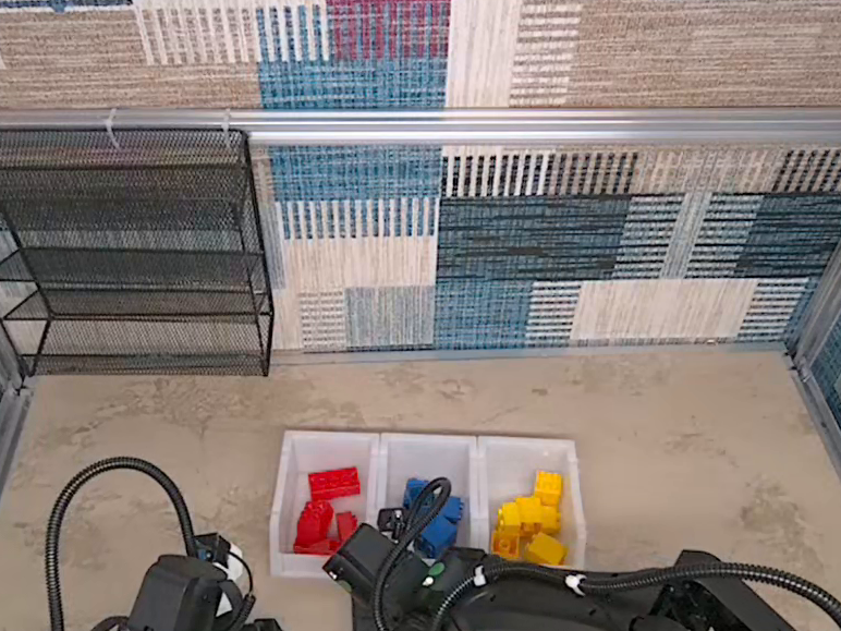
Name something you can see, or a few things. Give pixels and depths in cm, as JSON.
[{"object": "black wire shelf rack", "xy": [101, 252], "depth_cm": 111.8}]
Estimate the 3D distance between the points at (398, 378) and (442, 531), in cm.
28.4
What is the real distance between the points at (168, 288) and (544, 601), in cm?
78.0
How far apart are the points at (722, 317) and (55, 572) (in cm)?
100.0
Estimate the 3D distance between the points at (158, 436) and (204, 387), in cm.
10.4
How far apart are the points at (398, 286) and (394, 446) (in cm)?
27.4
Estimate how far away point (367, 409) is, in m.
1.17
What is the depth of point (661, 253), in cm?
115.3
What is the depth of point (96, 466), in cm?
66.5
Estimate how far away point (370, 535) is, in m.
0.75
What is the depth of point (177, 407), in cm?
117.6
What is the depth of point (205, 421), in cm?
116.0
